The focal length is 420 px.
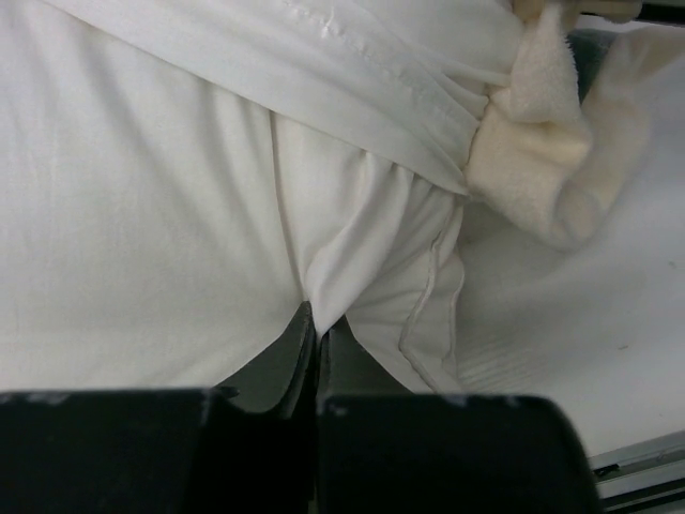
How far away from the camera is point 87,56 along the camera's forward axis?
0.192 m

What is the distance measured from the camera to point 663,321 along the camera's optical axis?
0.817 ft

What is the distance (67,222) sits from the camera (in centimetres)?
19.7

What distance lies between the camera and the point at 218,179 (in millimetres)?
190

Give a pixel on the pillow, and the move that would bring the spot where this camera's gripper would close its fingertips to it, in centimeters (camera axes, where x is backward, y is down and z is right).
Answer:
[128,236], offset (-4.7, -2.9, -9.4)

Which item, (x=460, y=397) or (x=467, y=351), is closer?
(x=460, y=397)

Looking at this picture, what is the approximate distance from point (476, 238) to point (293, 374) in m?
0.215

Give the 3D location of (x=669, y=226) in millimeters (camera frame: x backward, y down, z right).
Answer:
(-250, -21, 198)

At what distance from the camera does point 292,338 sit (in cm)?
10.7

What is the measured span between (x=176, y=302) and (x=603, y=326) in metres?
0.247

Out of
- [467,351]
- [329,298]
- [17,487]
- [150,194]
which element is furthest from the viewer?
[467,351]

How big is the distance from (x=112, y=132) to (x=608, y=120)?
9.99 inches

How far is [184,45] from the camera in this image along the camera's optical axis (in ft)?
0.586

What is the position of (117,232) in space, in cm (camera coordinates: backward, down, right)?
(-19.7, -1.4, -10.5)

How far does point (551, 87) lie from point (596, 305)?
0.500 feet

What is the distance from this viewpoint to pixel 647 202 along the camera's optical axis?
0.828 ft

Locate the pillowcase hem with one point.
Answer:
(353,54)

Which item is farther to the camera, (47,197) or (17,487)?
(47,197)

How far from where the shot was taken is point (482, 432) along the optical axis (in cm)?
3.1
